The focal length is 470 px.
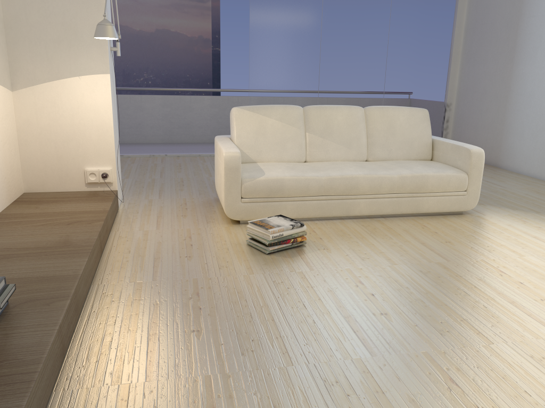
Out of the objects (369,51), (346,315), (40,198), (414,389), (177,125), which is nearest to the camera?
(414,389)

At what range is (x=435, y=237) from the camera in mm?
3413

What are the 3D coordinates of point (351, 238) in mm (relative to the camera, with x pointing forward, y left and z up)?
(3349, -561, -244)

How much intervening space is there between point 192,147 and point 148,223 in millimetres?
3670

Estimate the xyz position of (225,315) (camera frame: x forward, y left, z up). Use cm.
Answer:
(224, 22, -53)

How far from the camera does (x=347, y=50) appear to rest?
6.60 metres

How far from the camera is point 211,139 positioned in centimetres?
762

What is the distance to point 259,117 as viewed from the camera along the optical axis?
4052mm

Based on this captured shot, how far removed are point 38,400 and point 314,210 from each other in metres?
2.50

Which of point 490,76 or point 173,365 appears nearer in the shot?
point 173,365

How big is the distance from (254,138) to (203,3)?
977 centimetres

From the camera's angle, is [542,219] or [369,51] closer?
[542,219]

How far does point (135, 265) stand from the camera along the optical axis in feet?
9.16

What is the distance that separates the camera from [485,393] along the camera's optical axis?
1721 mm

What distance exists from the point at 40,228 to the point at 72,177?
0.97 m

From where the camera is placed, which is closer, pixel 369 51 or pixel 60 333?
pixel 60 333

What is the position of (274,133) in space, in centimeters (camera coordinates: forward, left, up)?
(406, -2, 61)

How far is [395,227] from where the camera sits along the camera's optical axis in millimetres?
3611

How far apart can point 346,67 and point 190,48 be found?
6.87 meters

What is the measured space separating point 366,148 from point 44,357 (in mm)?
3287

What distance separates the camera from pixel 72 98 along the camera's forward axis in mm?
3635

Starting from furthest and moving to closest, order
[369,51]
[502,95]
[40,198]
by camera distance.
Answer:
[369,51] > [502,95] > [40,198]

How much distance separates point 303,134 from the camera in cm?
414
